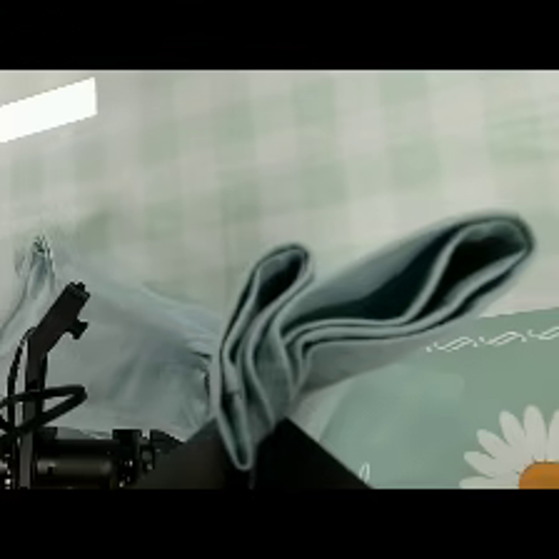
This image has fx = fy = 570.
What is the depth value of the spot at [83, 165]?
588 mm
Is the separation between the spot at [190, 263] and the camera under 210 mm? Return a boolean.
False
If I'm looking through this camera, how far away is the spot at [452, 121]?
472 mm
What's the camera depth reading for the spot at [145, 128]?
570 mm
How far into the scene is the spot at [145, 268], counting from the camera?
544 mm
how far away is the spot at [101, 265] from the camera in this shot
562 mm
